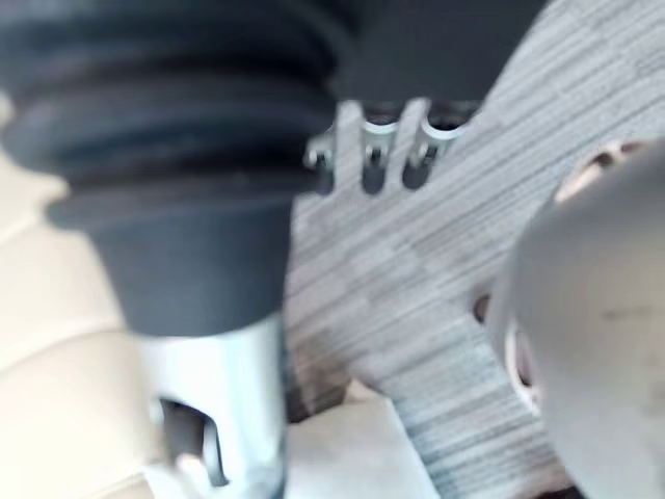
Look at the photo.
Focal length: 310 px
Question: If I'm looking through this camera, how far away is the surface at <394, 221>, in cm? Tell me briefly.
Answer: Somewhere near 64.6 centimeters.

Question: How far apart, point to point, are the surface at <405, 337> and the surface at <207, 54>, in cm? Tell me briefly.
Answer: Roughly 59.4 centimeters in a straight line.

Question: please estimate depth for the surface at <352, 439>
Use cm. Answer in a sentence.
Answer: The surface at <352, 439> sits about 43.5 centimeters away.

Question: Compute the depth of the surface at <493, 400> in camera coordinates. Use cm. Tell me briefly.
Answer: 50.7 centimeters or so.

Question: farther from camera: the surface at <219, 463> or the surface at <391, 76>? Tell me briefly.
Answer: The surface at <219, 463>, I'd say.

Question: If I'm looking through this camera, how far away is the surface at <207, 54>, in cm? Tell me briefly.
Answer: Roughly 4.2 centimeters.

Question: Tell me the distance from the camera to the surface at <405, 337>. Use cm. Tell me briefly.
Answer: Estimated at 58.5 centimeters.

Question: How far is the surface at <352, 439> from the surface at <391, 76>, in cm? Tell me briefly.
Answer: Estimated: 47.1 centimeters.

